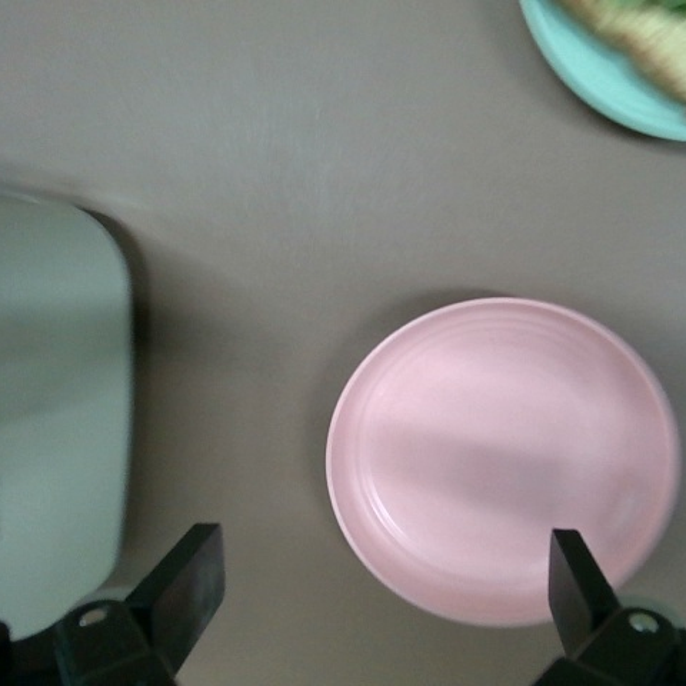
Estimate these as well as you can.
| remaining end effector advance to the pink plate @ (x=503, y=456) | 6.8 in |
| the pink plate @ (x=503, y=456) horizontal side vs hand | Right |
